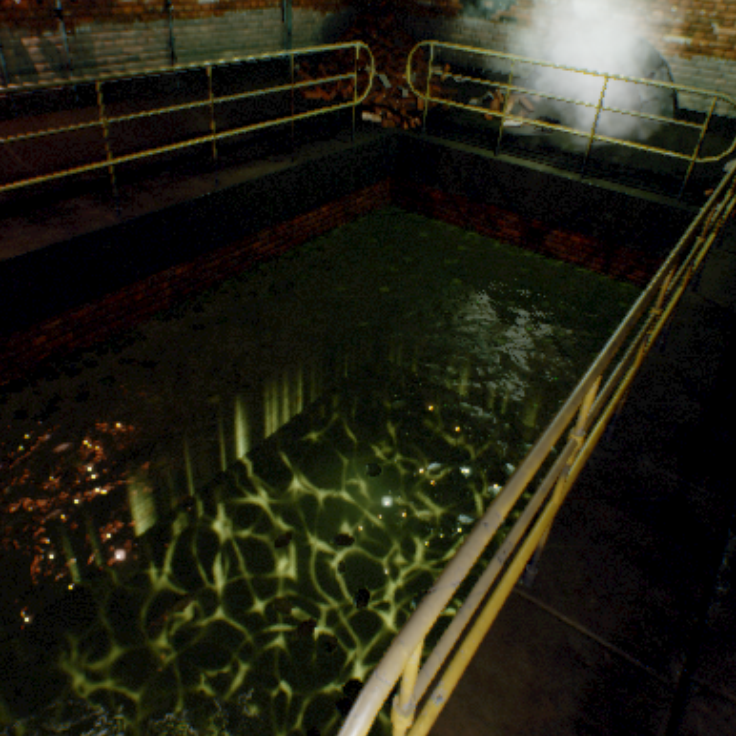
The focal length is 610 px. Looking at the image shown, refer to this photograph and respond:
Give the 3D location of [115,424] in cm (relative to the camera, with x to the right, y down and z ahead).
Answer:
(-283, 60, 702)

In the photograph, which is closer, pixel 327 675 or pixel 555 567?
pixel 555 567

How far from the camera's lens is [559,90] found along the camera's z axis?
9.41m

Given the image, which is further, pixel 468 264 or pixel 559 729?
pixel 468 264

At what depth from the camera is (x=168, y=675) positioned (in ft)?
24.6

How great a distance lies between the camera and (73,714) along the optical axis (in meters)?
6.98

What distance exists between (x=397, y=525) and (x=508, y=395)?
280cm

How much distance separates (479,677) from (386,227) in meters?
8.34

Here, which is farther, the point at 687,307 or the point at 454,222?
the point at 454,222

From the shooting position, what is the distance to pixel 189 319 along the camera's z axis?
727 centimetres

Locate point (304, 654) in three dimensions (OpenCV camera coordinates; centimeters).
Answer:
(-77, 352, 793)

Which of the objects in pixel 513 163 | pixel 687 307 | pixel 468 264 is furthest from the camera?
pixel 468 264

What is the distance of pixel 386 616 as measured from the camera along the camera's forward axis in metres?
8.33

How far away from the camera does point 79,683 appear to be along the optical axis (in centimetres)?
717

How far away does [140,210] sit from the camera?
6113mm

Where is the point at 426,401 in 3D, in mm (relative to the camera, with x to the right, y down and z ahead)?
(1068, 552, 11039)

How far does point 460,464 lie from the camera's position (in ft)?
33.6

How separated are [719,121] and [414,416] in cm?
661

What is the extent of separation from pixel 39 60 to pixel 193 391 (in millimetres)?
4233

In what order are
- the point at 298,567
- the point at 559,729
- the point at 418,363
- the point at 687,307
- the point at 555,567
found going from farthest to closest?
1. the point at 418,363
2. the point at 298,567
3. the point at 687,307
4. the point at 555,567
5. the point at 559,729

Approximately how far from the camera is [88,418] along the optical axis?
6.67 meters

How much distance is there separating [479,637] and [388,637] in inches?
254

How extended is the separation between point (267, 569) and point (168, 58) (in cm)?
709
